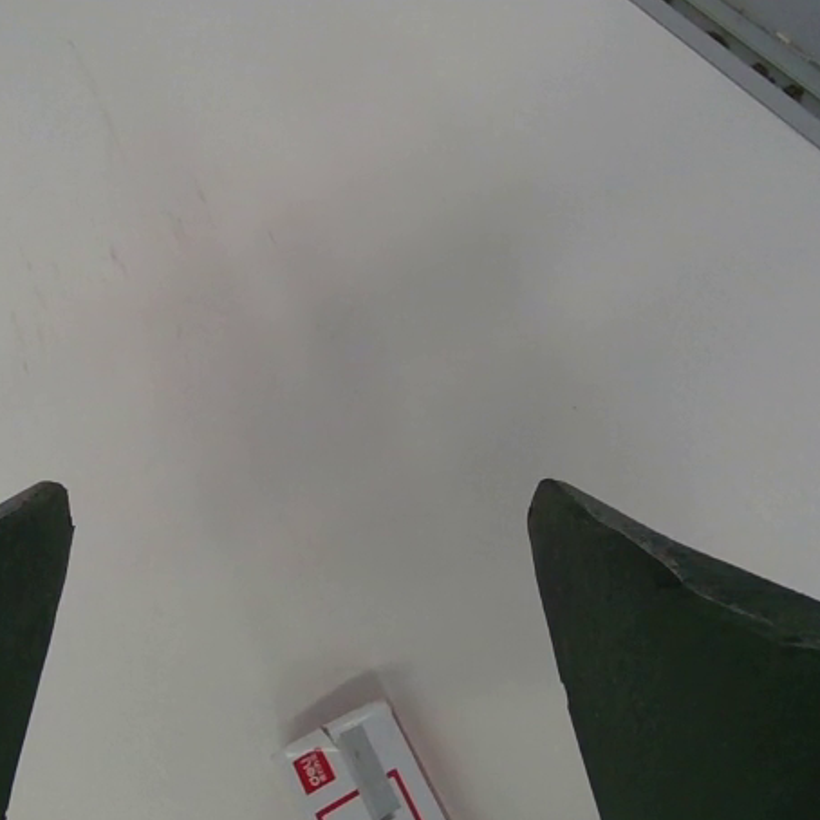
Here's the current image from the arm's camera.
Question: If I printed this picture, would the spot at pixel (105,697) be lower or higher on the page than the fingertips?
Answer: lower

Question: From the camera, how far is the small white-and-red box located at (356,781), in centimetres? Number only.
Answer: 21.8

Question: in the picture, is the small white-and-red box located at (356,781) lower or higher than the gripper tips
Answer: lower

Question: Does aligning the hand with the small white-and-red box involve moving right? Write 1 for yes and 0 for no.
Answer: 1

